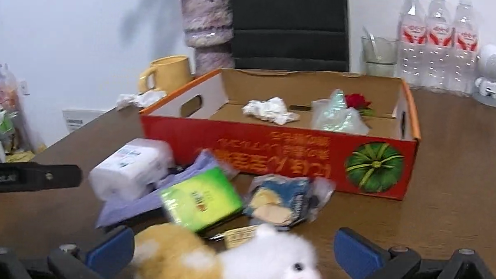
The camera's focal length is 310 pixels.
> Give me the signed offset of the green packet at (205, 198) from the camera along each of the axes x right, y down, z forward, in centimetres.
-2.7, 4.0, 28.4
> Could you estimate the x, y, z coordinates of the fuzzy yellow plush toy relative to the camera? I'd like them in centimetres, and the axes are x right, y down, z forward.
2.1, 7.2, 17.7
